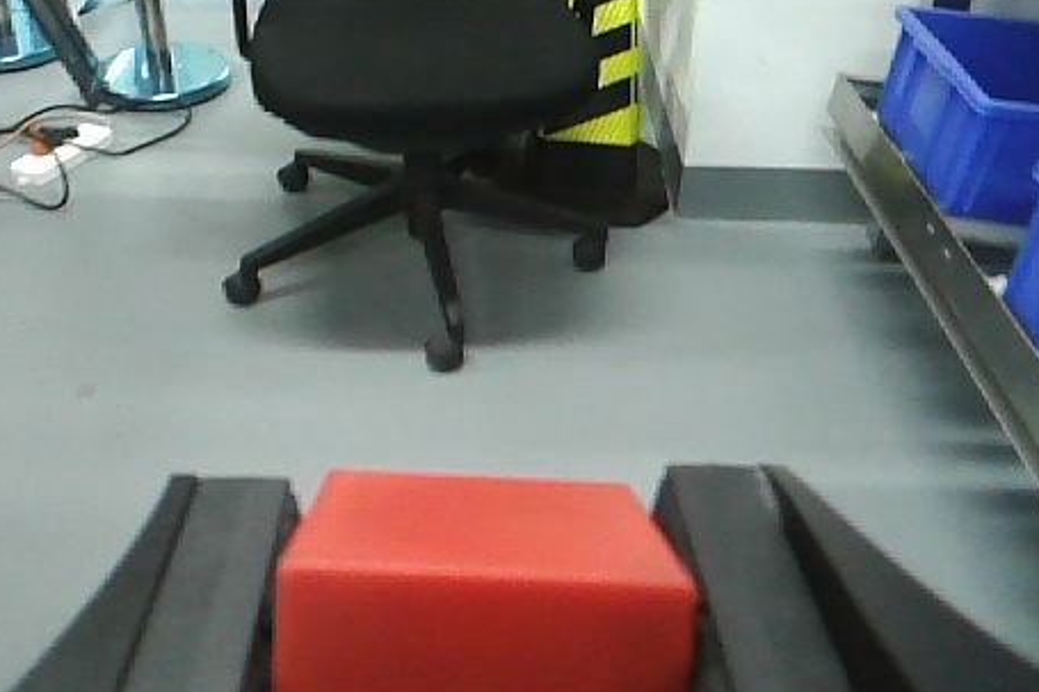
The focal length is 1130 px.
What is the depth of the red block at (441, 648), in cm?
9.0
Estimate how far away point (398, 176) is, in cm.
188.5
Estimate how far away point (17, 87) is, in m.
2.569
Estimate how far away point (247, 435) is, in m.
1.578
